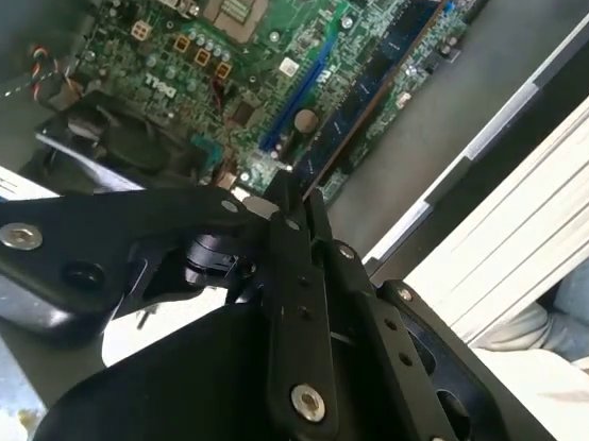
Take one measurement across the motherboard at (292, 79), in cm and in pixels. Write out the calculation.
Physical span ≈ 27.7 cm
Endpoints: (85, 79), (425, 79)
Apparent span = 425 - 85 = 340 px
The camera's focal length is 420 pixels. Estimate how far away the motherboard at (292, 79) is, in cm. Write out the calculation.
Depth = focal length * physical span / apparent span = 420 * 27.7 / 340 = 34.2 cm
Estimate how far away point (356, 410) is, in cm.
7.2
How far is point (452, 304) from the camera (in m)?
0.49
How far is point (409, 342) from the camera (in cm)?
8.8
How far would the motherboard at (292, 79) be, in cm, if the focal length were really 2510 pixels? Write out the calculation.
Depth = focal length * physical span / apparent span = 2510 * 27.7 / 340 = 204.5 cm
